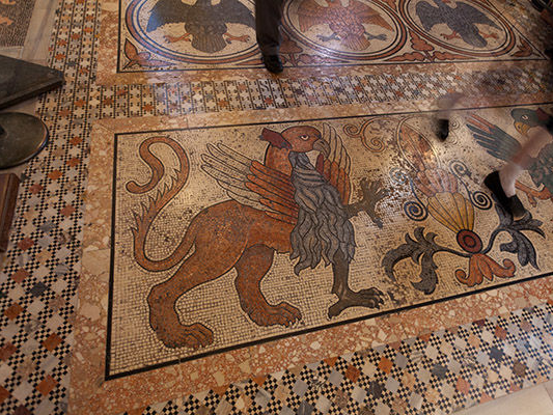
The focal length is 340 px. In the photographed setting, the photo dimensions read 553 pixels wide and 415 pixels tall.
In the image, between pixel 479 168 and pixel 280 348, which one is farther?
pixel 479 168

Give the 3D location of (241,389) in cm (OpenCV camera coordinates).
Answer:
(-11, 56, 104)

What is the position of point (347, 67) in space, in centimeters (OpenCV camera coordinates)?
(43, -84, 201)

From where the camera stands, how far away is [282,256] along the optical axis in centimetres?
130

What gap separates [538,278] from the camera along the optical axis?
4.50 ft

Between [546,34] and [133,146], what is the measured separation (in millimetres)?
3098

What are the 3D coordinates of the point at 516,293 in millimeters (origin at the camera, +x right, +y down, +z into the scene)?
(963, 344, 1323)

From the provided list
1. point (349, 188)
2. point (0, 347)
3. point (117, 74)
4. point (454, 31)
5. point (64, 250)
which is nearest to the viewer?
point (0, 347)

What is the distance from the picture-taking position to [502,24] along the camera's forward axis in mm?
2543

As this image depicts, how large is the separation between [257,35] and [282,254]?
1.26m

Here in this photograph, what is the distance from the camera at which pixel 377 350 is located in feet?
3.78

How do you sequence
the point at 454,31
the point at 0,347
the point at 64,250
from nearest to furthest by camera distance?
1. the point at 0,347
2. the point at 64,250
3. the point at 454,31

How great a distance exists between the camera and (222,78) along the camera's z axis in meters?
1.84

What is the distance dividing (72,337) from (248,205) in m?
0.75

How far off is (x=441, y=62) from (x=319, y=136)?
1.15 metres

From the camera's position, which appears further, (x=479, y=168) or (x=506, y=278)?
(x=479, y=168)

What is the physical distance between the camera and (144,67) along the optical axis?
1.83 meters

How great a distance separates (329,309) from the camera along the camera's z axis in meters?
1.21

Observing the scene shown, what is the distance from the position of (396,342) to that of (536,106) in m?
1.78

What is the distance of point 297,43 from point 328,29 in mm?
294

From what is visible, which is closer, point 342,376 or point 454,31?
point 342,376

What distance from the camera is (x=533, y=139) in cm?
138

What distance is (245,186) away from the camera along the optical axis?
1.46 meters
